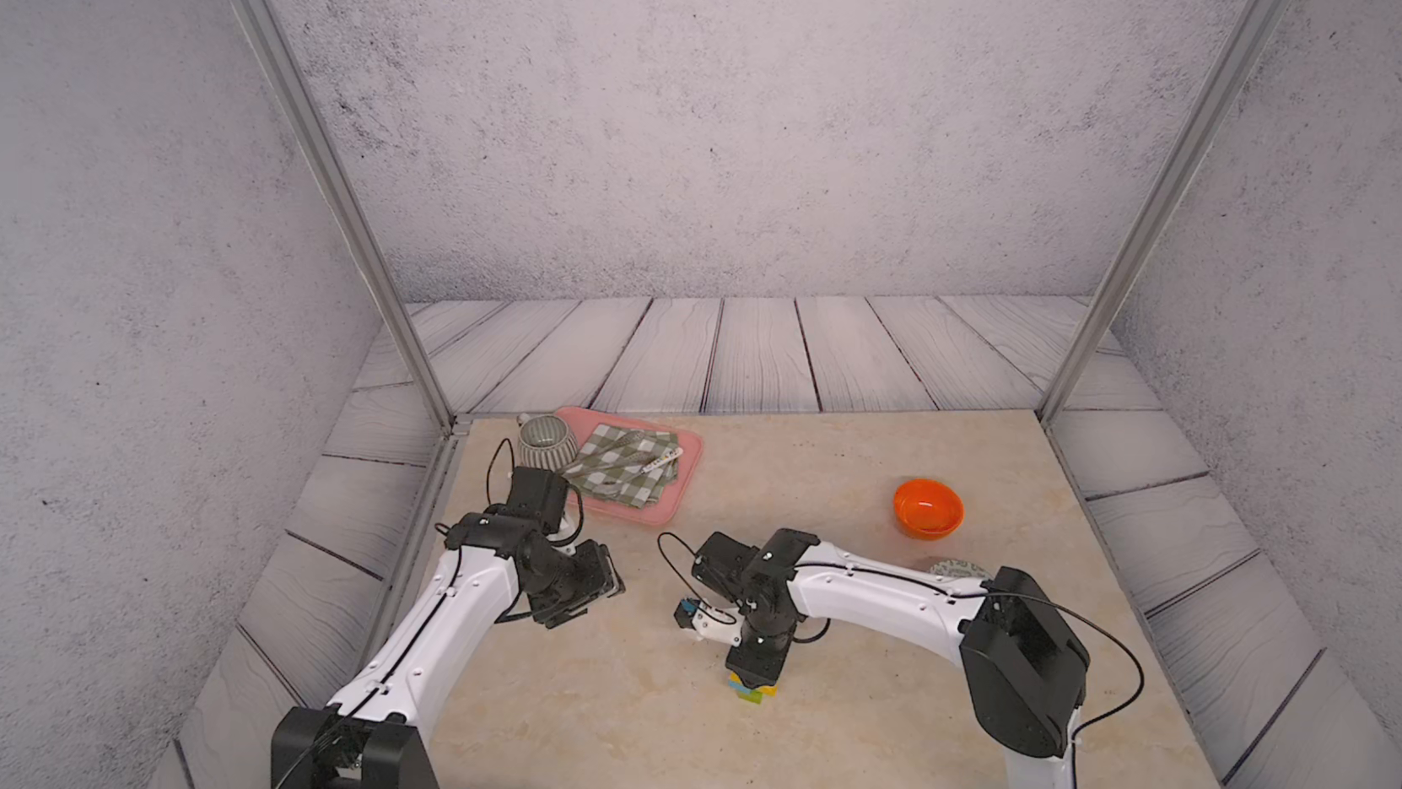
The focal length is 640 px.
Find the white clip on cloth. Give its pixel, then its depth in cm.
(670, 453), 114.6 cm
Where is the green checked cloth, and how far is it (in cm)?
(620, 464), 114.9 cm
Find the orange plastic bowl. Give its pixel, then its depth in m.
(930, 509), 1.057 m
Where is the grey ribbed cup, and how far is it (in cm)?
(545, 440), 118.0 cm
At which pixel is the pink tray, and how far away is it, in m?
(582, 422), 1.258 m
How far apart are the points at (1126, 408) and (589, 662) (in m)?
0.947
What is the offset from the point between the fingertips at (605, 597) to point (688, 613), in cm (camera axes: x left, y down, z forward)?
-11.2, 1.0, -4.4
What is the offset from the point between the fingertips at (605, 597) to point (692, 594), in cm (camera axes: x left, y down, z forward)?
-11.6, -1.4, -4.8
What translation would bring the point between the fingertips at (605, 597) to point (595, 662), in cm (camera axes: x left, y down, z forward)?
2.7, 11.0, 8.3
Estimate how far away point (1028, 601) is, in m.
0.498
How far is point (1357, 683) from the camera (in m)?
0.678
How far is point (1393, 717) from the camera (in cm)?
64.3
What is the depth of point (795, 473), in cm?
115.8
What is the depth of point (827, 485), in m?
1.138
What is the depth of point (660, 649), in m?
0.933
